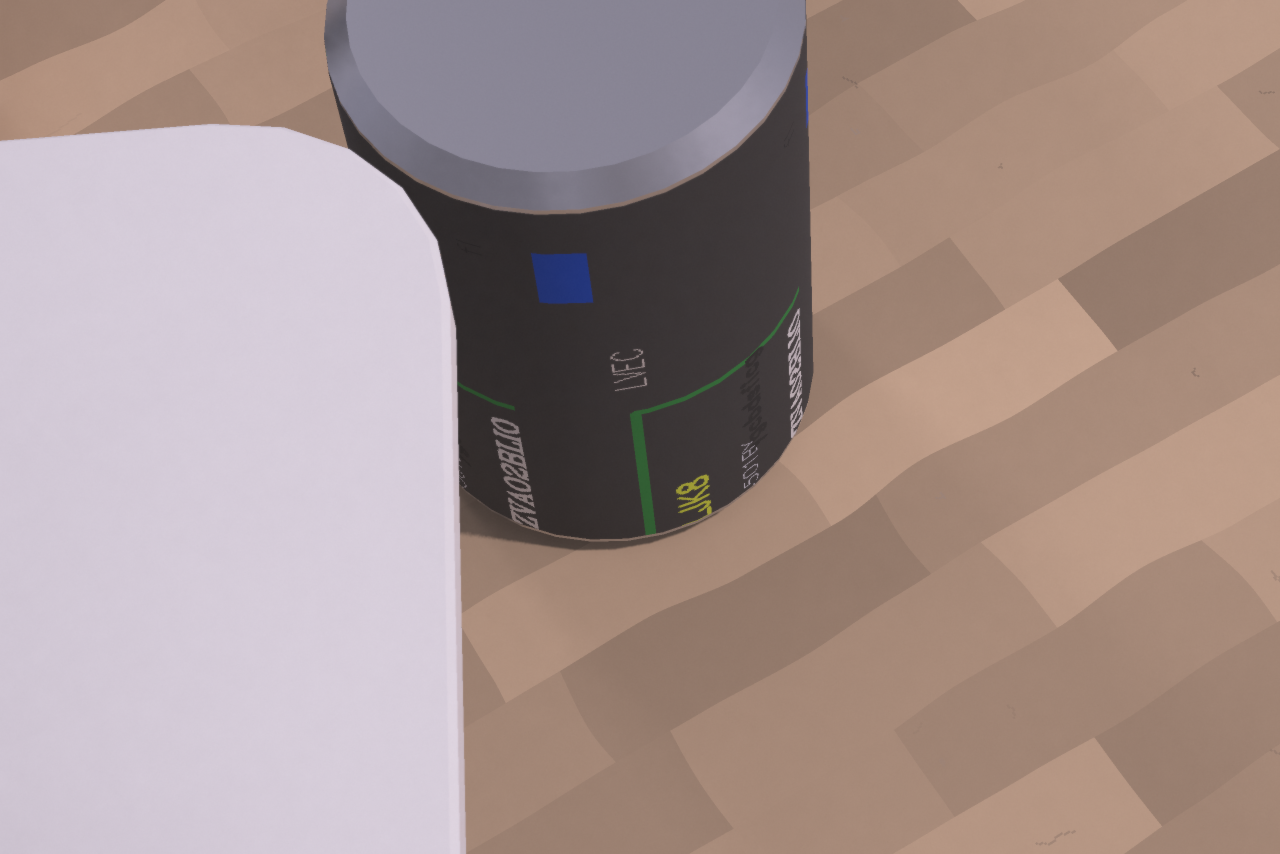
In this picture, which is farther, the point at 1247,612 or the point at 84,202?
the point at 1247,612

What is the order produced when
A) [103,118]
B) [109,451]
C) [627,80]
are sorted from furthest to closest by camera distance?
[103,118] → [627,80] → [109,451]

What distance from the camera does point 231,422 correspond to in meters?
0.332

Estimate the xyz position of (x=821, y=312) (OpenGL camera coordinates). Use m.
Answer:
(0.034, 0.021, -0.517)

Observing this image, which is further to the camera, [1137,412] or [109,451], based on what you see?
[1137,412]

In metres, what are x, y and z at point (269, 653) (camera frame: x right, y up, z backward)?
(-0.042, -0.026, -0.316)

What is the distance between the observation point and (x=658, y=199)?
15.97 inches

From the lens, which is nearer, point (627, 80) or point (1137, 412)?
point (627, 80)

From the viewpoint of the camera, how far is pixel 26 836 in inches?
12.06

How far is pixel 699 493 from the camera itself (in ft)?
1.585

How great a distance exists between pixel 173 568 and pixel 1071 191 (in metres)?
0.254

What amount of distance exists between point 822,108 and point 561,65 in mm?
139

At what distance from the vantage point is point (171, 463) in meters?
0.330

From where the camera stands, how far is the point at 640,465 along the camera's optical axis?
0.469 meters

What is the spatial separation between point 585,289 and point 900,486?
99 millimetres

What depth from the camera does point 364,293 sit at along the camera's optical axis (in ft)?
1.117

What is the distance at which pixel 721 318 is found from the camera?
0.441 metres

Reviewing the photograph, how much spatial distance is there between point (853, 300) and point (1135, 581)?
0.077 m

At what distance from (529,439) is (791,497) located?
2.29 inches

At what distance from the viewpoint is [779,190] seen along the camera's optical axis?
430 millimetres

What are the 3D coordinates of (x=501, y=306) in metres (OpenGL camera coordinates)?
(-0.022, 0.019, -0.429)

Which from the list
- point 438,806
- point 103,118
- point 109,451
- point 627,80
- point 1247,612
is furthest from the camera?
point 103,118

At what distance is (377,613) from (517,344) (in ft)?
0.409
